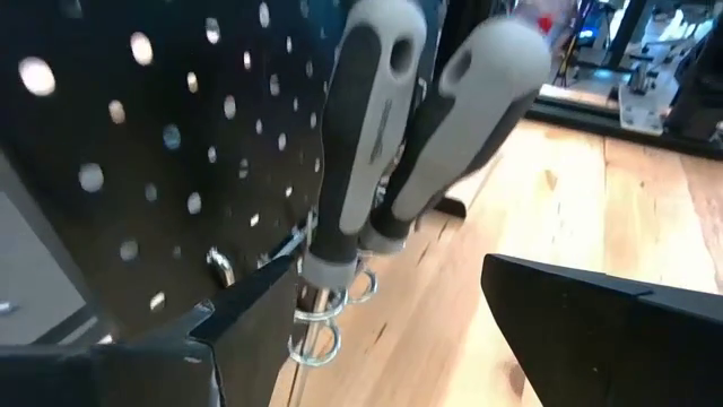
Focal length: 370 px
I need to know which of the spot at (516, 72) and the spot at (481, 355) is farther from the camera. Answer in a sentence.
That would be the spot at (481, 355).
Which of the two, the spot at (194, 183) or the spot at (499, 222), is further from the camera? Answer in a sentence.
The spot at (499, 222) is further away.
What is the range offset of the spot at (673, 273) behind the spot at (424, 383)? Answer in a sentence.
It's 83 mm deeper.
